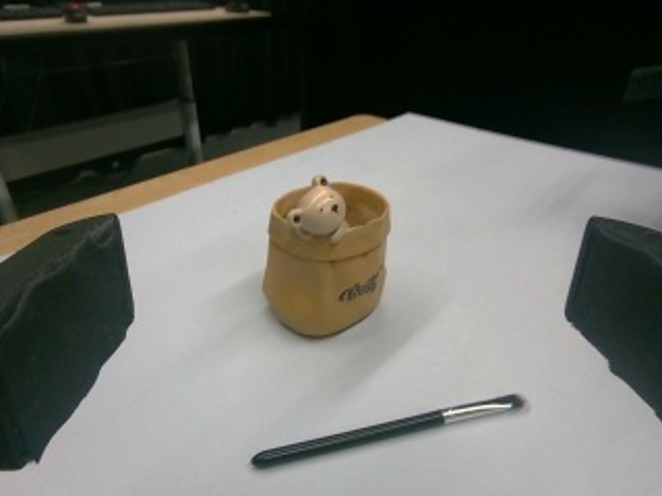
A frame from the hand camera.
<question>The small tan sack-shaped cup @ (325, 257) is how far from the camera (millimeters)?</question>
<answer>264mm</answer>
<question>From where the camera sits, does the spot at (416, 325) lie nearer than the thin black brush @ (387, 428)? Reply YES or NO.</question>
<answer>NO</answer>
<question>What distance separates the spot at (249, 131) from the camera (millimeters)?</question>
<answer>2480mm</answer>
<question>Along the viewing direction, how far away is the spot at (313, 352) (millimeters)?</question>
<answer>285mm</answer>
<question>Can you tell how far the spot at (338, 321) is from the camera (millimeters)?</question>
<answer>289mm</answer>
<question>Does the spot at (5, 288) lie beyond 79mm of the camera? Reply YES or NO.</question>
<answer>NO</answer>
